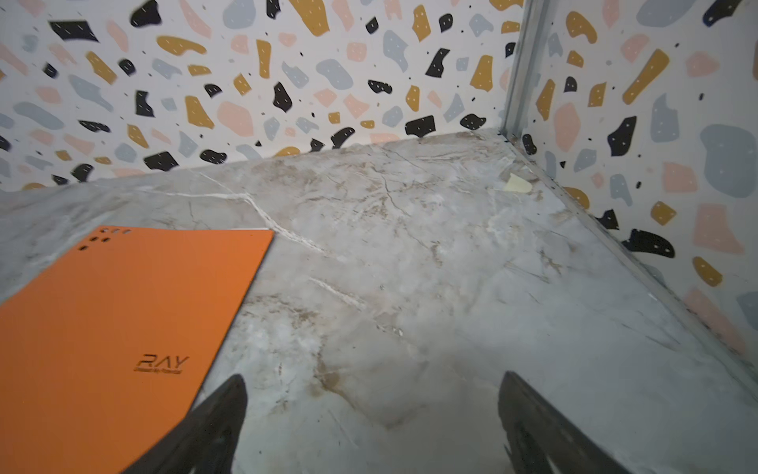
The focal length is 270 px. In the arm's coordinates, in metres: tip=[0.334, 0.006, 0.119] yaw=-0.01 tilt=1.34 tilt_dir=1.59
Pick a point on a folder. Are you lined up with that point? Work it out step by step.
Folder: at (114, 320)
Spot straight below the gripper: (389, 462)
Error right in the picture: about -0.252 m
Error up in the picture: about 0.102 m
Picture right, in the arm's axes = (cos(yaw), sin(yaw)) = (cos(-0.01), sin(-0.01)) = (1.000, -0.010)
Picture up, in the arm's axes = (-sin(yaw), cos(yaw)) = (0.010, 1.000)
Move = error right * picture right + error up * picture up = -0.252 * (1.000, -0.010) + 0.102 * (0.010, 1.000) = (-0.251, 0.105) m
Target = tip + move = (0.334, 0.006) + (-0.251, 0.105) = (0.083, 0.111) m
Distance to move = sqrt((-0.251)^2 + 0.105^2) = 0.272 m
Lined up (within 0.02 m)? 0.272 >= 0.02, so no
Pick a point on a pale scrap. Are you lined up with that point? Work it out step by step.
Pale scrap: at (518, 184)
Spot straight below the gripper: (389, 462)
Error right in the picture: about 0.180 m
Error up in the picture: about 0.262 m
Picture right, in the arm's axes = (cos(yaw), sin(yaw)) = (cos(-0.01), sin(-0.01)) = (1.000, -0.010)
Picture up, in the arm's axes = (-sin(yaw), cos(yaw)) = (0.010, 1.000)
Move = error right * picture right + error up * picture up = 0.180 * (1.000, -0.010) + 0.262 * (0.010, 1.000) = (0.183, 0.260) m
Target = tip + move = (0.334, 0.006) + (0.183, 0.260) = (0.517, 0.266) m
Distance to move = sqrt(0.183^2 + 0.260^2) = 0.318 m
Lined up (within 0.02 m)? 0.318 >= 0.02, so no
